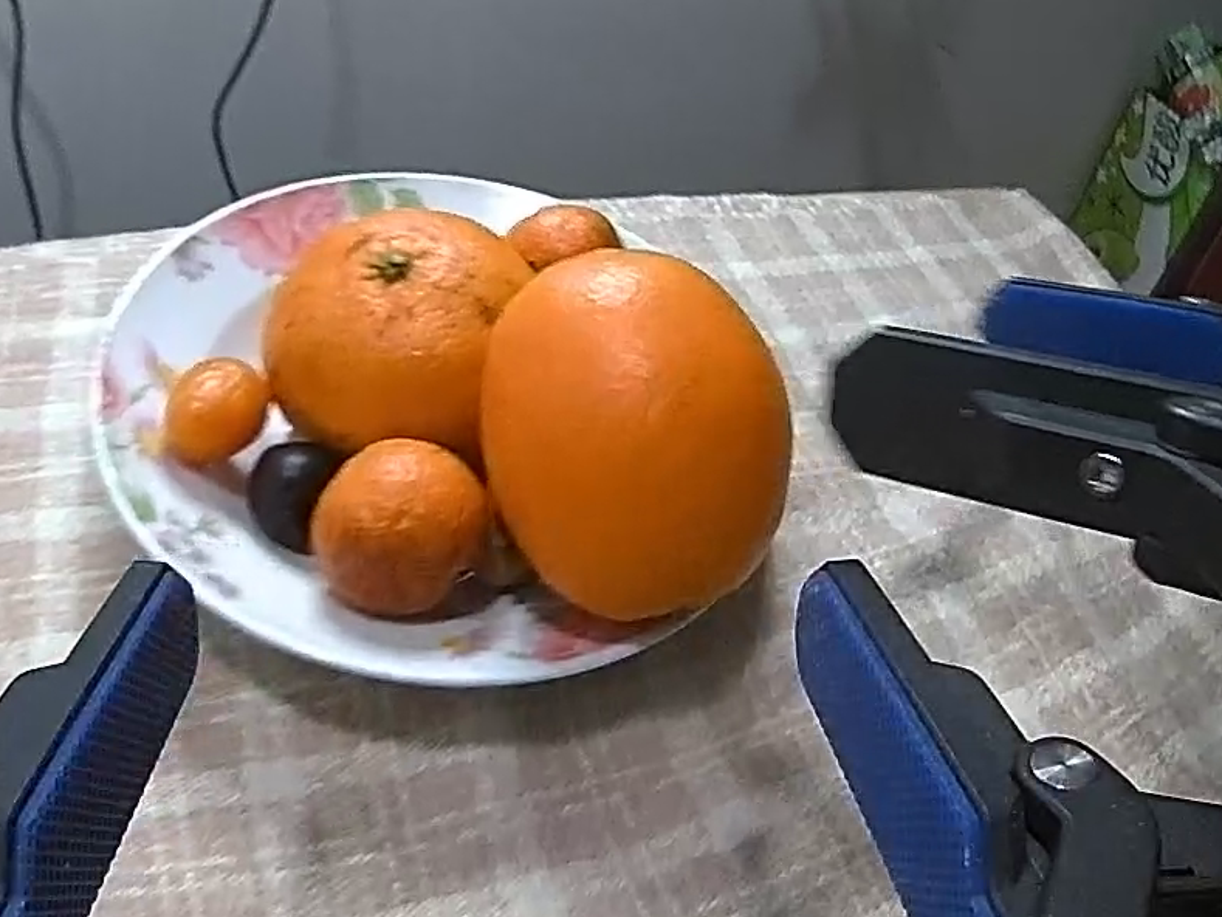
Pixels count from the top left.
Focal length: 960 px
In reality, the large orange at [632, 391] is 61 millimetres wide.
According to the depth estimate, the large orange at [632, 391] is 173 millimetres from the camera.
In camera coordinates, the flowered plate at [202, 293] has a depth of 259 millimetres.
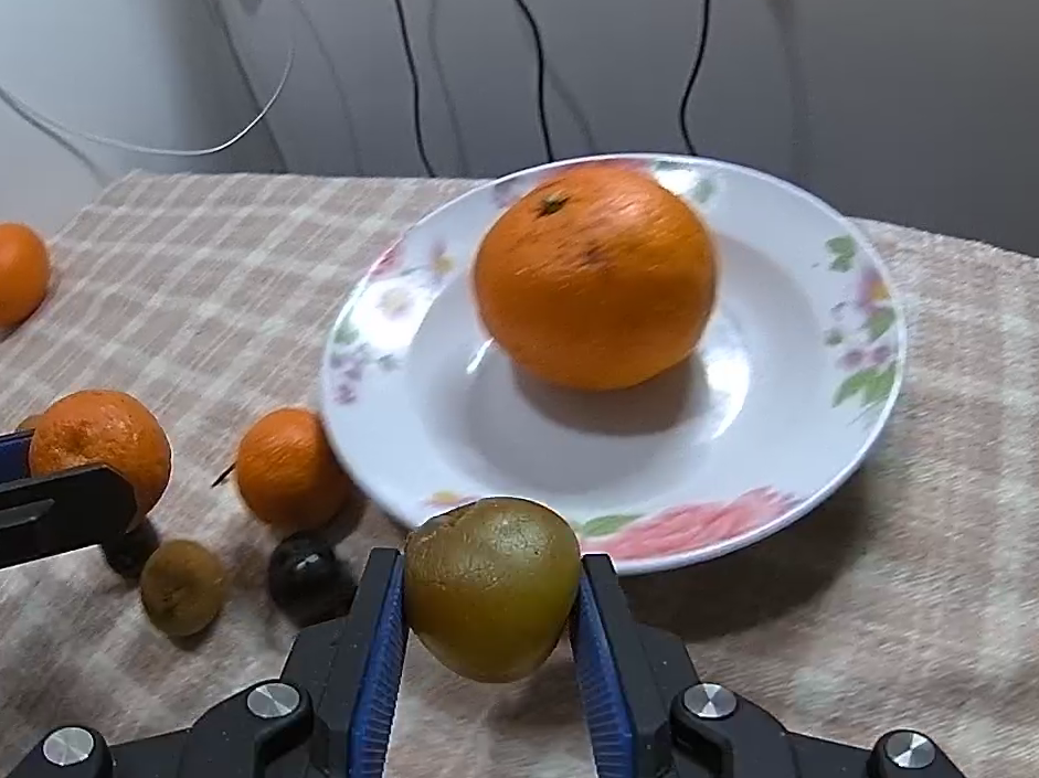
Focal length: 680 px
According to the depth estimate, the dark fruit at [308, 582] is 176 millimetres from the camera.
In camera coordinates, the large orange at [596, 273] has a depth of 171 millimetres.
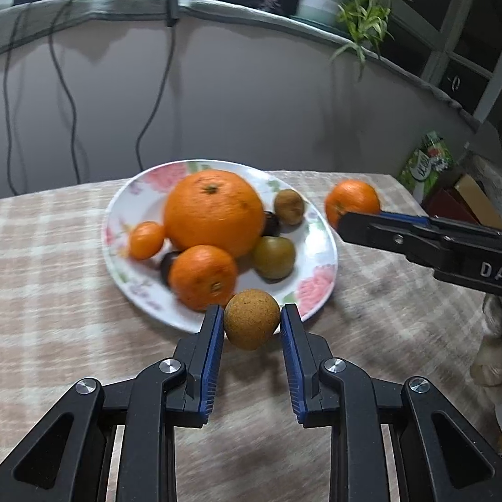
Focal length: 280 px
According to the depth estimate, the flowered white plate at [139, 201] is 210 millimetres from the camera.
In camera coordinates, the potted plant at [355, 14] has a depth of 293 millimetres.
